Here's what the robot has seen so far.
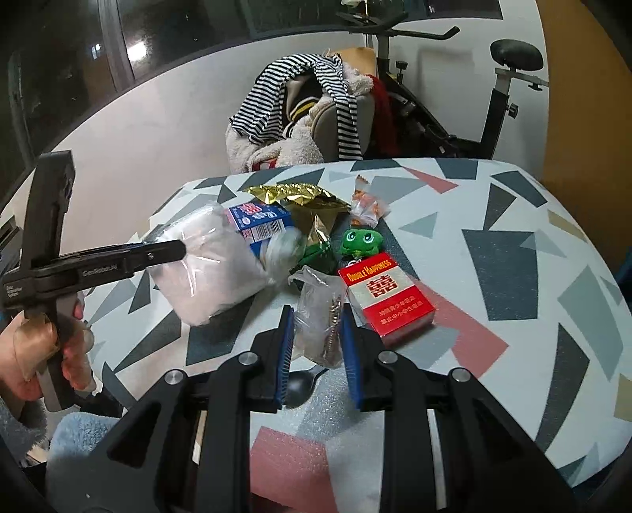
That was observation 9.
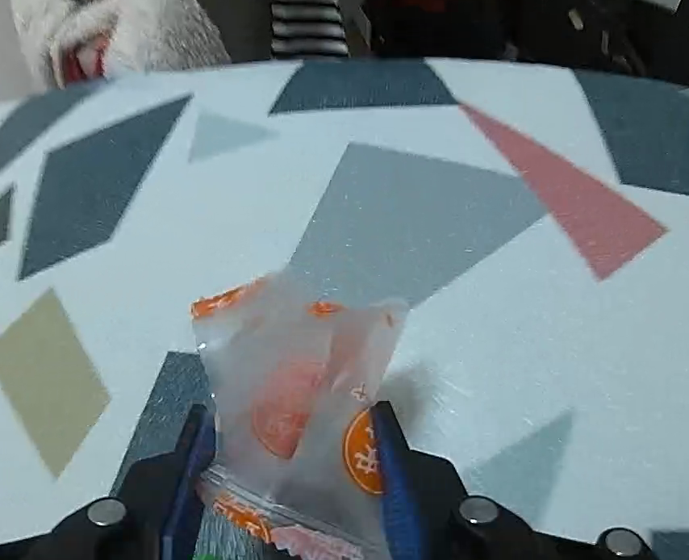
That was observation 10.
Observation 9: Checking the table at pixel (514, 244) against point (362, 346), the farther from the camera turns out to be the table at pixel (514, 244).
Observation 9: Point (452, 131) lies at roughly one hundred one centimetres from the camera.
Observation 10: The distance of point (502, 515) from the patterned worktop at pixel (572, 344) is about eleven centimetres.
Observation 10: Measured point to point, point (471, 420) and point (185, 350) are eleven centimetres apart.
